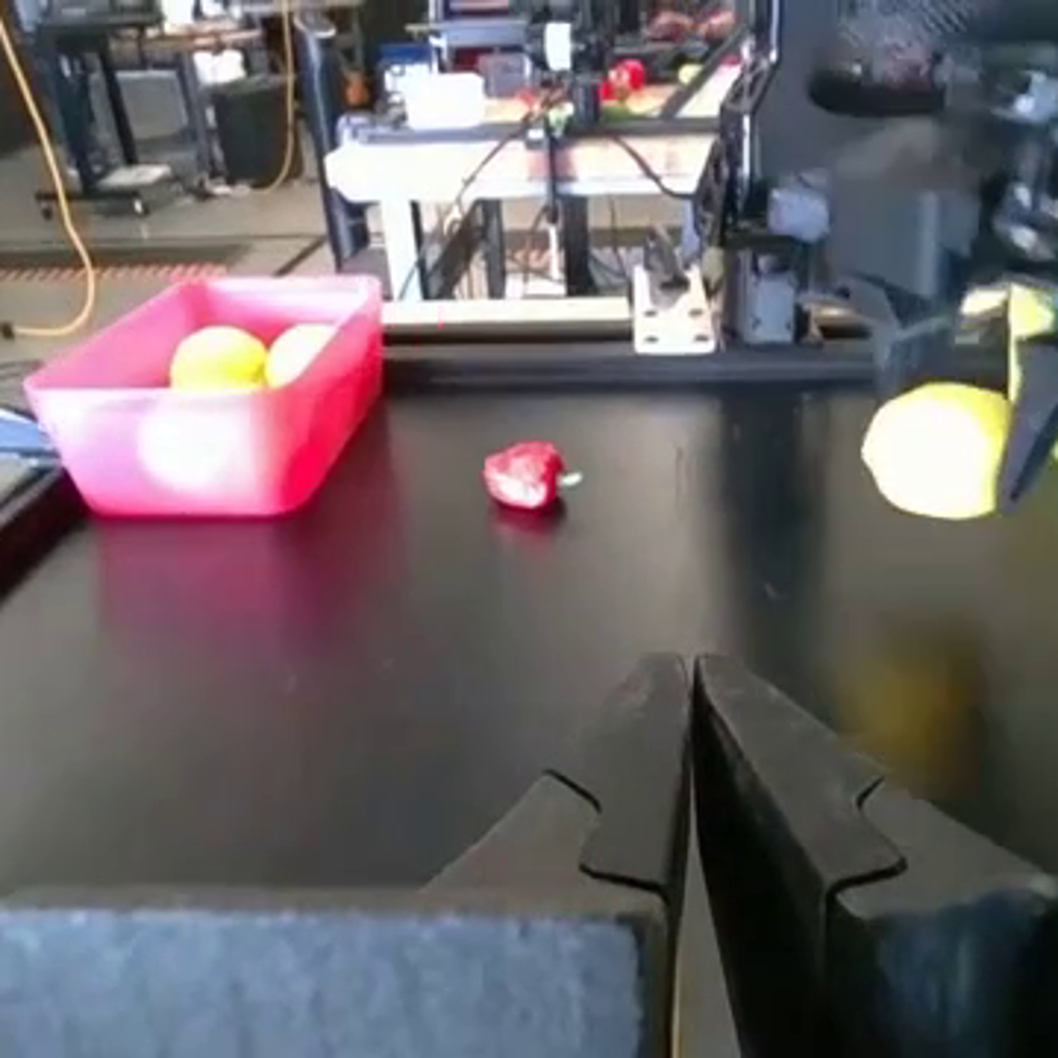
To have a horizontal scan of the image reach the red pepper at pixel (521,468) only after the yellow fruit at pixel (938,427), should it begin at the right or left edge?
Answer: Right
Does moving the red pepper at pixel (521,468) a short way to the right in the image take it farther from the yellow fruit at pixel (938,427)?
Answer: No
